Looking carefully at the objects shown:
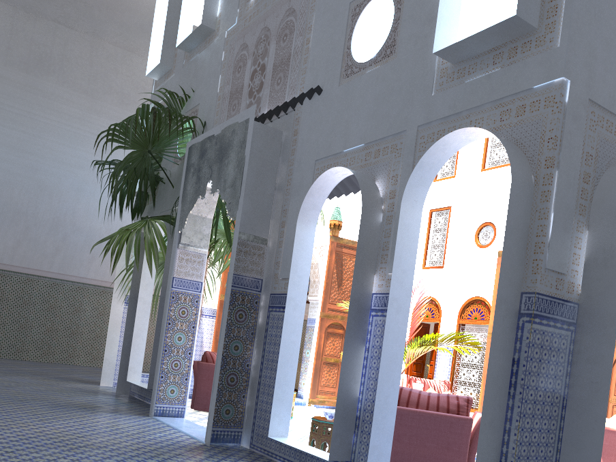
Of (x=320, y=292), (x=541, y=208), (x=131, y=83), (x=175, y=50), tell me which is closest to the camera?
(x=541, y=208)

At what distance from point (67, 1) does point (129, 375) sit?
5.81 metres

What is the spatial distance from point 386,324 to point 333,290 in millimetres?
5839

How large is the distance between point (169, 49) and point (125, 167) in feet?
5.59

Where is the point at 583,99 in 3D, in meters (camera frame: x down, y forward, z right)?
(-0.54, 2.67, 1.16)

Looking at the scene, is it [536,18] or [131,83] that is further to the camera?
[131,83]

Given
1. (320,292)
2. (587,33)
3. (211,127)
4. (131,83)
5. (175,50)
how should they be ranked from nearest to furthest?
(587,33) < (211,127) < (175,50) < (320,292) < (131,83)

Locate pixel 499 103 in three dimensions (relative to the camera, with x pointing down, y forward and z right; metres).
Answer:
(-0.57, 2.86, 0.87)

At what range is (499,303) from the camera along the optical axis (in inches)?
95.3

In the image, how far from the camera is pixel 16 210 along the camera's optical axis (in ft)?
29.9

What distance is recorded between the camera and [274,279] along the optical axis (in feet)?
13.8

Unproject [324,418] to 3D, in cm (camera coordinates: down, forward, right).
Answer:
(145, 449, 13)

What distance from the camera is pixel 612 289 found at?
2.50m

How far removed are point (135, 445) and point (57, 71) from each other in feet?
25.2

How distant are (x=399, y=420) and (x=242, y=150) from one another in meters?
2.17

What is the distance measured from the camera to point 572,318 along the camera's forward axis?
8.43ft

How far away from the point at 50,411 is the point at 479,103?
377cm

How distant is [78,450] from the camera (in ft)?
10.6

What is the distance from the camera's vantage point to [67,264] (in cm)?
942

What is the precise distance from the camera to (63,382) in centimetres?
659

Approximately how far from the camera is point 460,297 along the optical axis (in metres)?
8.83

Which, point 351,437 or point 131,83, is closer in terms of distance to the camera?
point 351,437

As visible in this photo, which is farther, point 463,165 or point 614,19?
point 463,165
